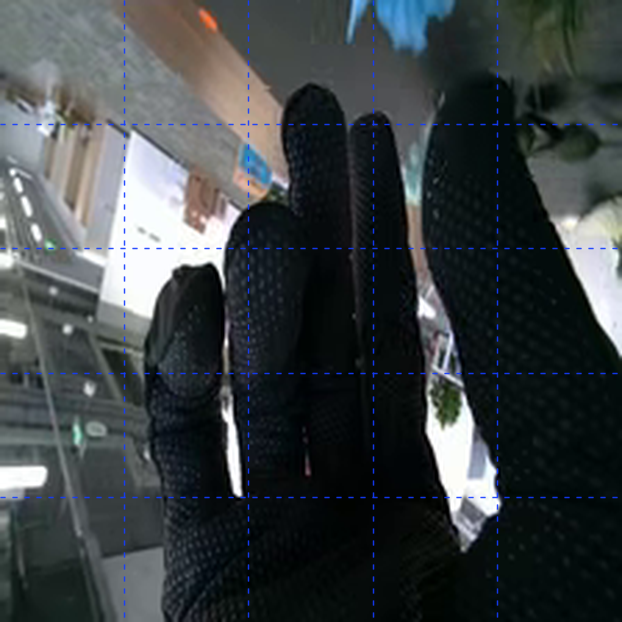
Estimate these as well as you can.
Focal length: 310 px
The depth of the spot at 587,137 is 5.2 in.
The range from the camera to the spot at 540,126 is 5.5 in.
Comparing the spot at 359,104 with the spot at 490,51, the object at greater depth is the spot at 359,104.
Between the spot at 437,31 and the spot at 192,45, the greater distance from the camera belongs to the spot at 192,45.
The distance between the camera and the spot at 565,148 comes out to 5.4 in.
